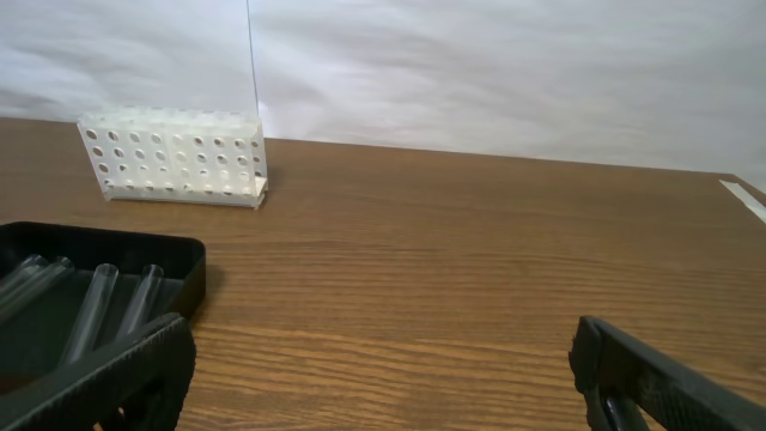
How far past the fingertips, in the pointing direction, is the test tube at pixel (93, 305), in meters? 0.163 meters
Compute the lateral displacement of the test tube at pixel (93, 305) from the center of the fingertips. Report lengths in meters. 0.233 meters left
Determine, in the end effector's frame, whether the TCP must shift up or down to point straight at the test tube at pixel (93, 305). down
